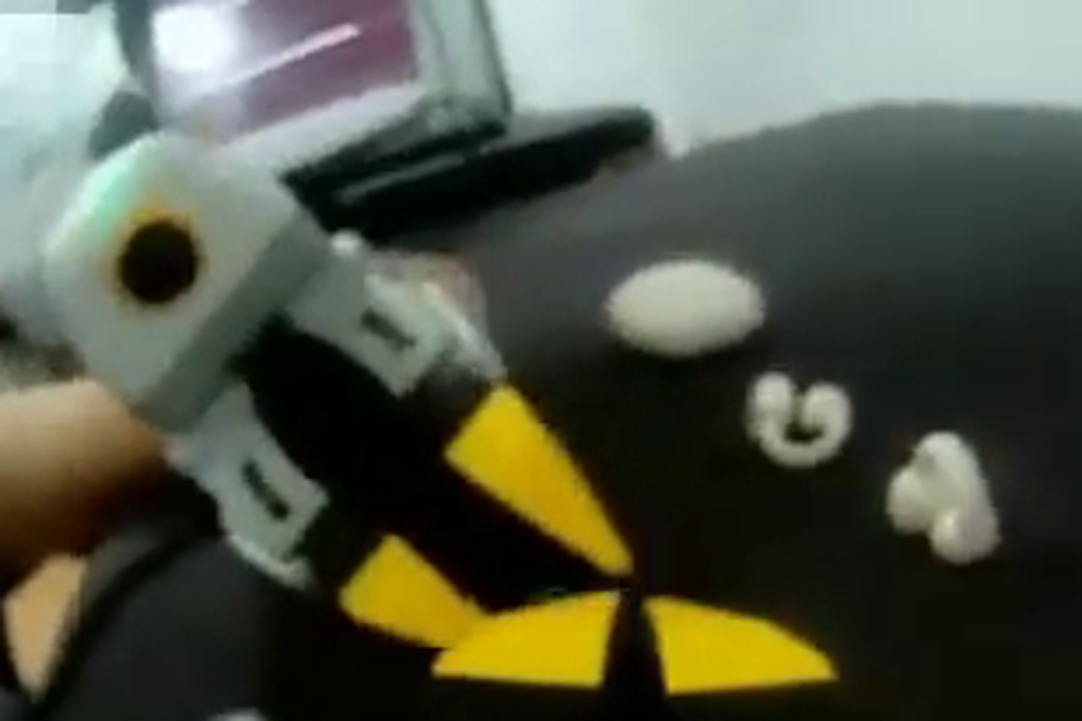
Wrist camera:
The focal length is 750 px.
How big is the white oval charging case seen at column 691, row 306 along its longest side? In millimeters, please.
That's around 63 mm.

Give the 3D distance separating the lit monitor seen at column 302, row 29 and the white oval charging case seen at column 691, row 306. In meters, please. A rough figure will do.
My estimate is 0.62 m.

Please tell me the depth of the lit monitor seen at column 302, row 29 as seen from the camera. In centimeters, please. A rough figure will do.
About 70 cm.

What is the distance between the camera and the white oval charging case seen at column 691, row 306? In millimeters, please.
Maybe 266 mm.

